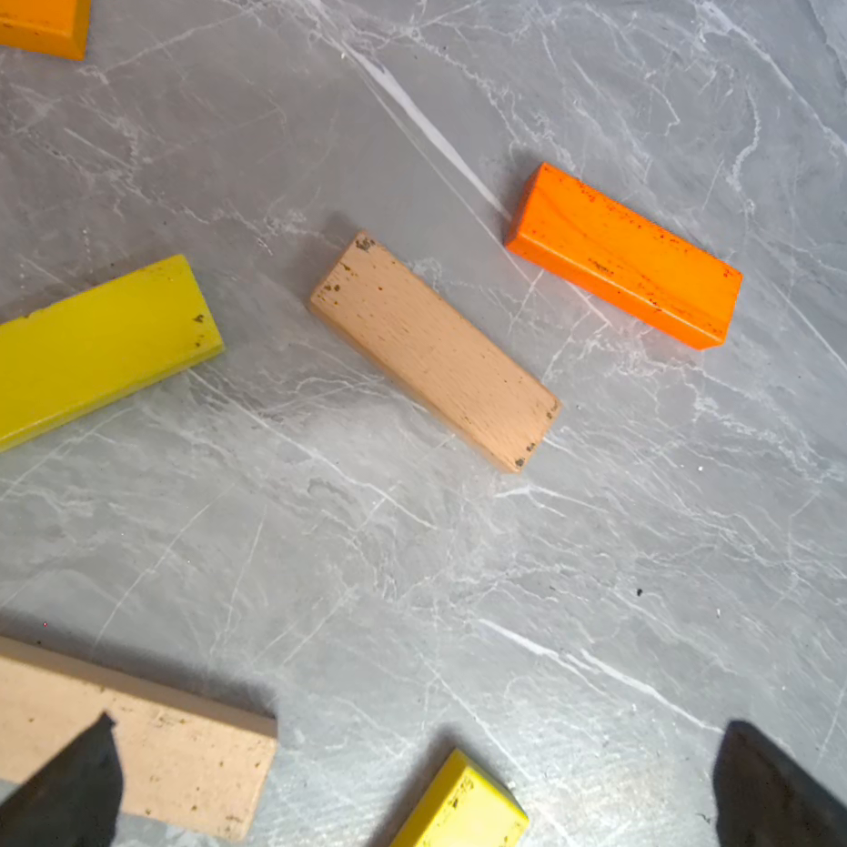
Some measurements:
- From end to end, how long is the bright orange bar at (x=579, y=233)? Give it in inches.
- Approximately 3.5 in.
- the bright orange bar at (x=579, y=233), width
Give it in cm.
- Around 3.2 cm across.
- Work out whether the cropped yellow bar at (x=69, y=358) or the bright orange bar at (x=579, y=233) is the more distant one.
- The bright orange bar sits farther back.
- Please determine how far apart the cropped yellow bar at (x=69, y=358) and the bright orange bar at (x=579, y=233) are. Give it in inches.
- ~6.7 in
